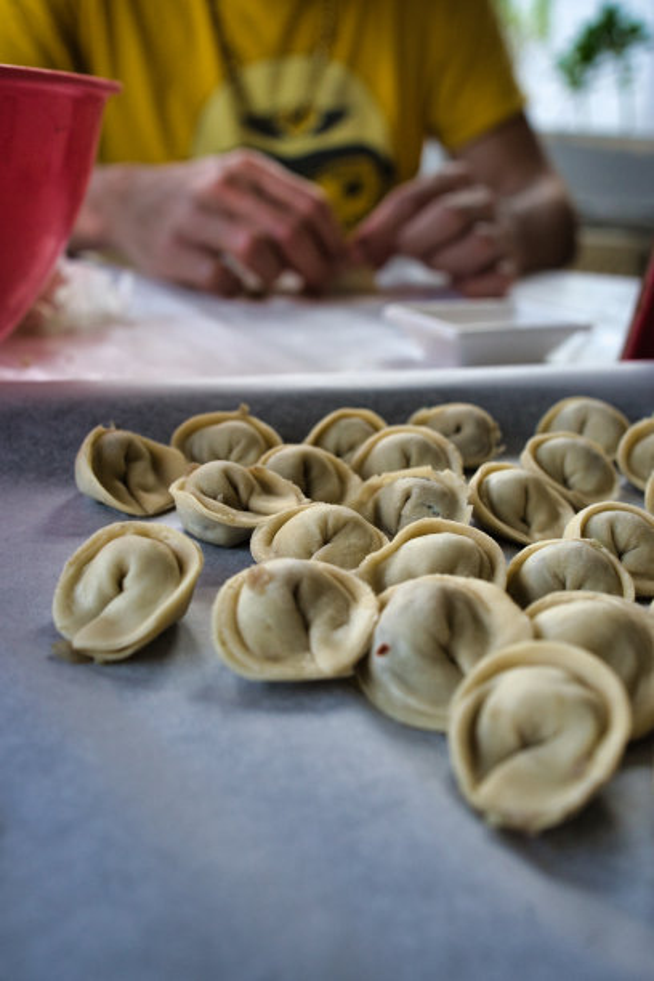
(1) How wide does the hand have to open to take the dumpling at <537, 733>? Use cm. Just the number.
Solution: 4.2
